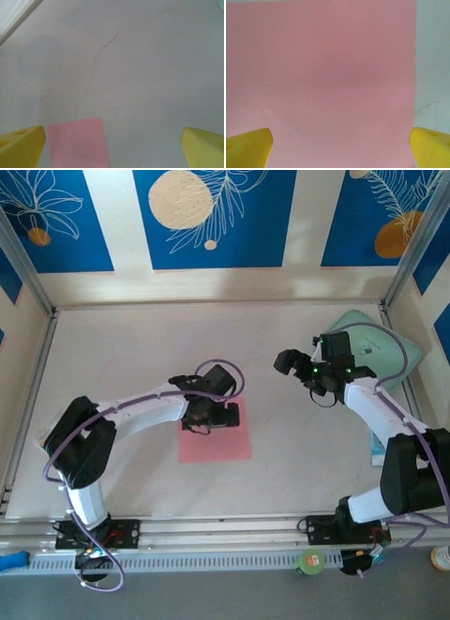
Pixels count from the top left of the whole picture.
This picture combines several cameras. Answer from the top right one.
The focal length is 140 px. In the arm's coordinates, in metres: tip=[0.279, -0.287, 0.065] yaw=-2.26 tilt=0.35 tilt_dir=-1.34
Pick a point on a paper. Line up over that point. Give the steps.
Paper: pixel (324, 77)
Going straight down, the gripper lands at: (330, 109)
Error right in the image ≈ -0.005 m
Error up in the image ≈ 0.034 m
Image right, in the arm's axes = (cos(yaw), sin(yaw)) = (cos(-2.26), sin(-2.26)) = (-0.636, -0.772)
Image up, in the arm's axes = (-sin(yaw), cos(yaw)) = (0.772, -0.636)
Move = error right · image right + error up · image up = -0.005 · (-0.636, -0.772) + 0.034 · (0.772, -0.636) = (0.029, -0.018) m
Goal = tip + move = (0.279, -0.287) + (0.029, -0.018) = (0.308, -0.305) m
Distance to move = √(0.029² + (-0.018)²) = 0.034 m
Lined up already (within 0.02 m)? 0.034 ≥ 0.02, so no
